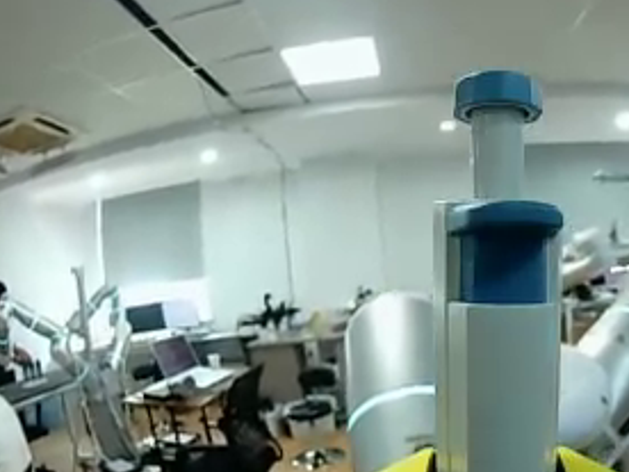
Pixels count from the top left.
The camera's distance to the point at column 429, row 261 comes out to 5.07 m.
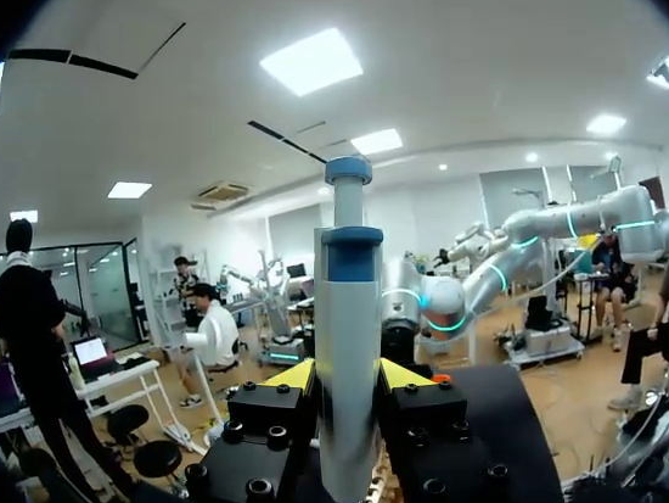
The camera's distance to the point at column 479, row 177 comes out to 4.66 m.
